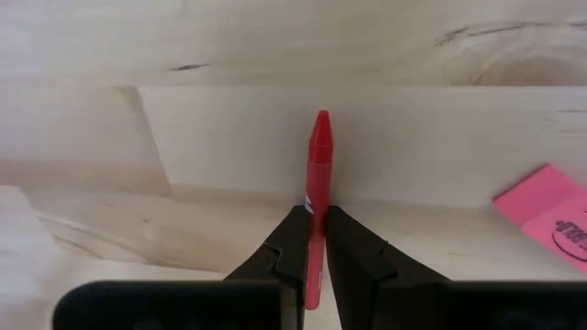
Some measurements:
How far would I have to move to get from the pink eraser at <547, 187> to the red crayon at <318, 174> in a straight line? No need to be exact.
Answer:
3 in
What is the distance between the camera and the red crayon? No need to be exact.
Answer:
4 in
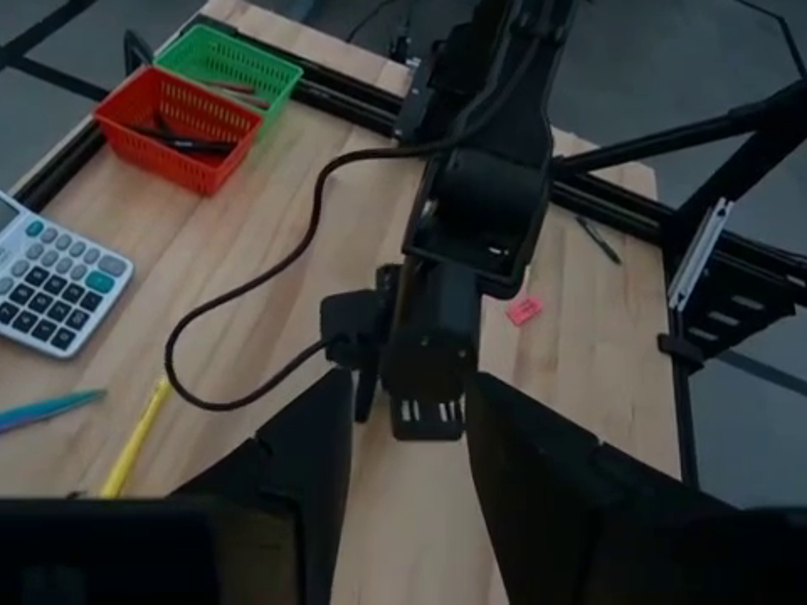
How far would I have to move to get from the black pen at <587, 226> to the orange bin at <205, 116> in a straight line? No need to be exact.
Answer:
21 in
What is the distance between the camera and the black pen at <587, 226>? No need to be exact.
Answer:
30 in
